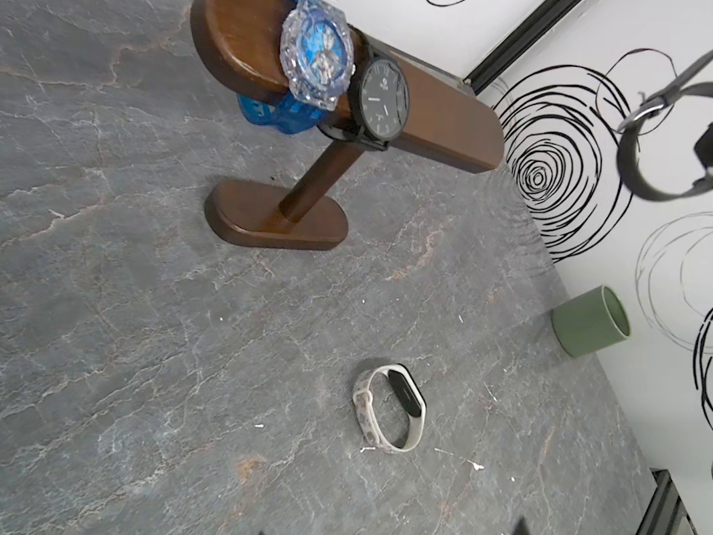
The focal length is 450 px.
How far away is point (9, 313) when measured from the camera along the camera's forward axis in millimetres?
238

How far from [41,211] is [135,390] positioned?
109 millimetres

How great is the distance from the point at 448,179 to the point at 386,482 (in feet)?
1.34

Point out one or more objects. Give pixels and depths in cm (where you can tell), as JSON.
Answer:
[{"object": "blue watch", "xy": [315, 52], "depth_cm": 21.6}, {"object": "white band", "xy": [406, 390]}, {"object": "black-faced watch", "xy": [379, 99], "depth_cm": 25.3}, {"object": "stand", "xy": [442, 122], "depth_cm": 30.6}]

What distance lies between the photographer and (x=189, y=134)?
0.36 metres

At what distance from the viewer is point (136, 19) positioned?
1.255ft

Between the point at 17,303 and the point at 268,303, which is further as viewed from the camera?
the point at 268,303

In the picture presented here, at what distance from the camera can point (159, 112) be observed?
355mm

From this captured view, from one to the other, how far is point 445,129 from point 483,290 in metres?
0.29

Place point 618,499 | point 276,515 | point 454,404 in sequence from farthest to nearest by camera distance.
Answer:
point 618,499, point 454,404, point 276,515

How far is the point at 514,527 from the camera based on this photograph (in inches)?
15.82

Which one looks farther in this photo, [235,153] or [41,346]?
[235,153]

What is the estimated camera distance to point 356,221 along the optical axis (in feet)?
1.48

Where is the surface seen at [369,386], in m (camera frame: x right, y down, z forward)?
(0.012, 0.093, 0.367)

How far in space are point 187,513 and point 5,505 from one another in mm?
80

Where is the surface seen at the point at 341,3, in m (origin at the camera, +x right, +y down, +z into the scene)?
(-0.016, -0.326, 0.625)

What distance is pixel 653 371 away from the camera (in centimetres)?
69.9

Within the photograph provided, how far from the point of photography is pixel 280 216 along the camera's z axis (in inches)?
14.32
